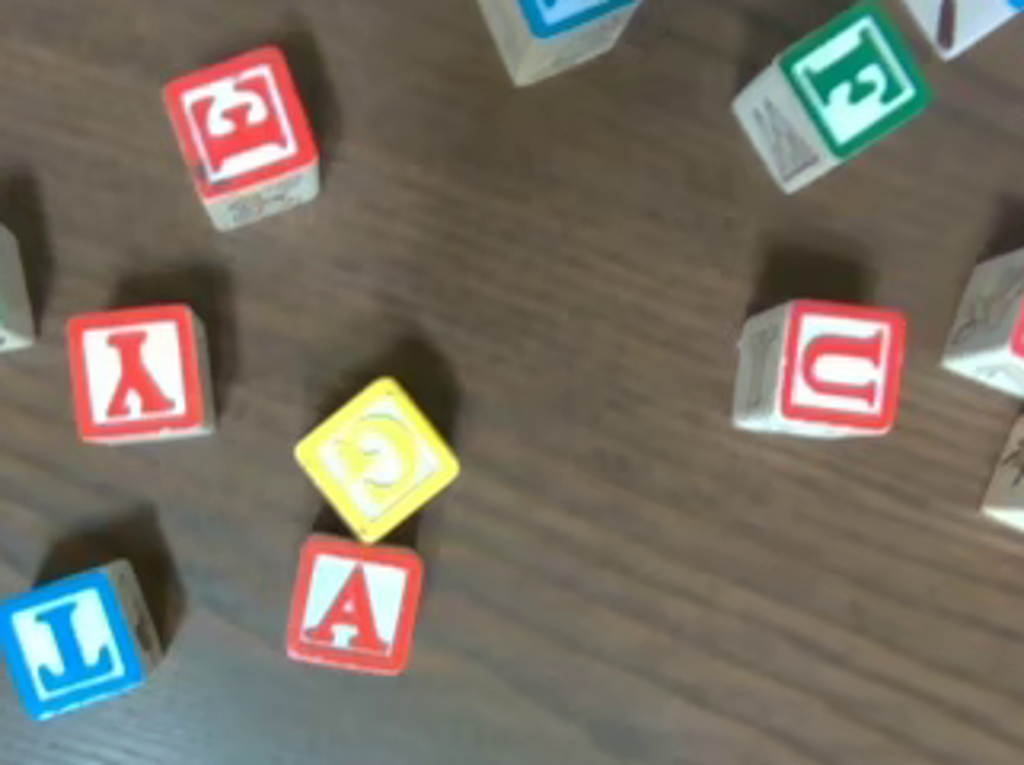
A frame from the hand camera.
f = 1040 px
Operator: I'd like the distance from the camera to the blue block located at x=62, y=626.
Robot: Roughly 9.9 in.
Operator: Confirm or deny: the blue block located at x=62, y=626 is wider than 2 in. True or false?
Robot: false
